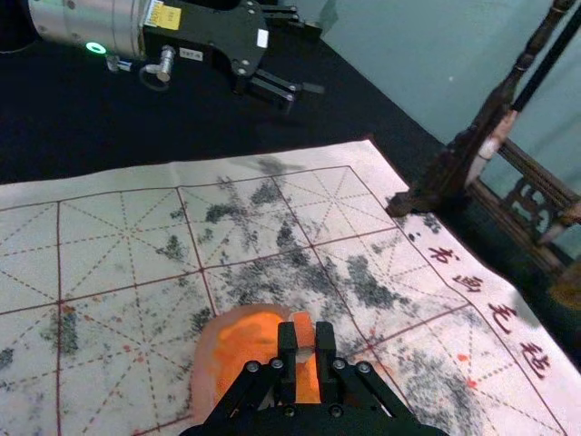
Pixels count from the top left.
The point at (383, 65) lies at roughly 56.8 centimeters from the camera.
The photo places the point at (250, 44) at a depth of 28.6 centimeters.
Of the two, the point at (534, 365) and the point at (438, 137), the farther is the point at (438, 137).
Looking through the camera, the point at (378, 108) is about 53.0 centimeters away.
